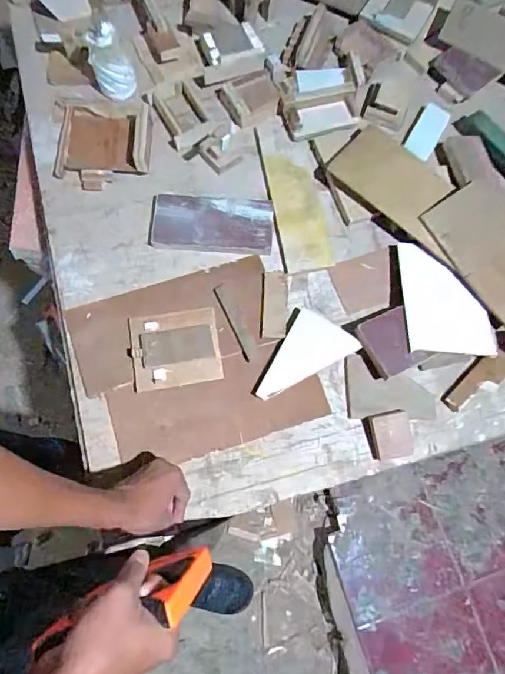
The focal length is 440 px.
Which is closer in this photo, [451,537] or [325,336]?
[325,336]

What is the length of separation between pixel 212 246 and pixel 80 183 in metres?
0.256

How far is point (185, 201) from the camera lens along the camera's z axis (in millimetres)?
738

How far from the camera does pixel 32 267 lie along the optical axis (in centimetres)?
84.7

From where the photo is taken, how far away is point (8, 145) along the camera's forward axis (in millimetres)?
1671

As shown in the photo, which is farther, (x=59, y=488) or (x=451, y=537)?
(x=451, y=537)

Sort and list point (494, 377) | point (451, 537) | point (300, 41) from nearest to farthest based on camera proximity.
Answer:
1. point (494, 377)
2. point (300, 41)
3. point (451, 537)

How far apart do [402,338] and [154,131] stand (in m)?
0.572

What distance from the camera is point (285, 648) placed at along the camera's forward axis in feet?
3.892

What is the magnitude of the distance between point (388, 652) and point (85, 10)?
1.610 meters

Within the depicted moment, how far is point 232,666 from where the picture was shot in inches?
46.39

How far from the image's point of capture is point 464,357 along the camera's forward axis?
68.3 cm

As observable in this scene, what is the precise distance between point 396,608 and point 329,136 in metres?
1.130

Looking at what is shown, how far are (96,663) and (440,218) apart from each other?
70.9 cm

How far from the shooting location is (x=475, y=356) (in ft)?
2.245

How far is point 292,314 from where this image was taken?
27.62 inches

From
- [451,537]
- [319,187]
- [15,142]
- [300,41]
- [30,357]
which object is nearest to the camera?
[319,187]

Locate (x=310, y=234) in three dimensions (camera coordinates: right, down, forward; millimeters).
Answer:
(98, -173, 746)

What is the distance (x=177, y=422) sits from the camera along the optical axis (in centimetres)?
64.9

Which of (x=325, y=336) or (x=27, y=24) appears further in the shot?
(x=27, y=24)

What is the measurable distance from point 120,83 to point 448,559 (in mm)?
1331

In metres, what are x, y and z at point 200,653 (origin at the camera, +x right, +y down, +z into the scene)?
(-0.139, 0.843, 1.181)

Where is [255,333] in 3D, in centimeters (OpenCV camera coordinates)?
(0.5, -0.6, 69.0)
